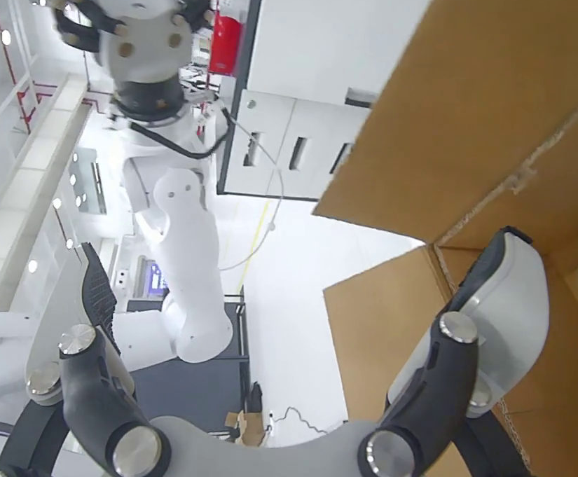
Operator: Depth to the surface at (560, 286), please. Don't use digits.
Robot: thirty-five centimetres
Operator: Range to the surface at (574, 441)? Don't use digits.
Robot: twenty-five centimetres
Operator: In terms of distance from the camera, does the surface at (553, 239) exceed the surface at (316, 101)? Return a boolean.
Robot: false
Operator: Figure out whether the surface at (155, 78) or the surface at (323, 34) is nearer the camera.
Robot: the surface at (155, 78)
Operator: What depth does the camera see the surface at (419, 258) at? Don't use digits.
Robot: thirty-three centimetres
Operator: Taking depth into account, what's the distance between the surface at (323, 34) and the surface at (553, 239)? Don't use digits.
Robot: fifty-six centimetres
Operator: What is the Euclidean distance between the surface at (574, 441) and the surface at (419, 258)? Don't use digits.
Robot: sixteen centimetres
